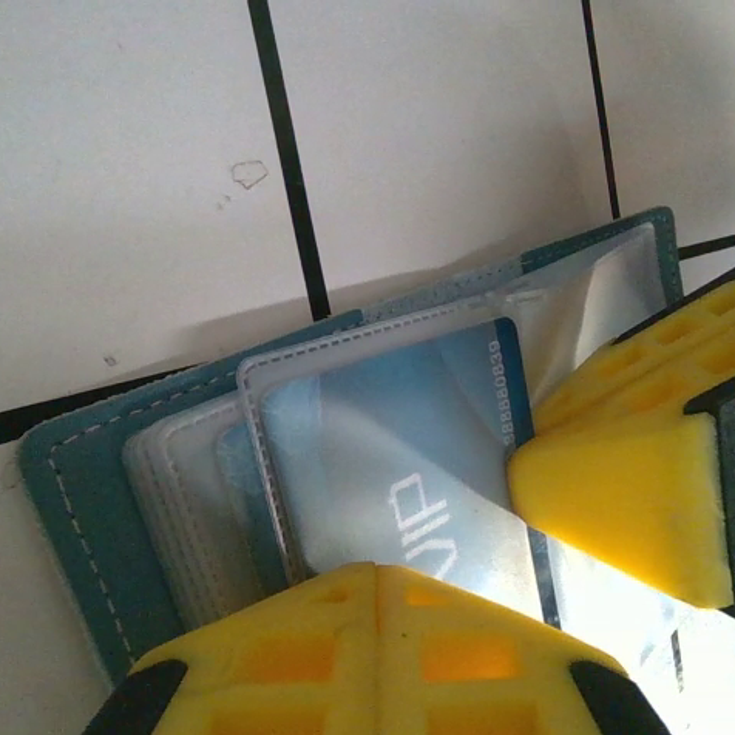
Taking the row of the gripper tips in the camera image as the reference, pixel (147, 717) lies below it.
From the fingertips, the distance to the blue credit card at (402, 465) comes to 2.1 centimeters.
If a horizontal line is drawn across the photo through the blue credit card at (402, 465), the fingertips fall below it.
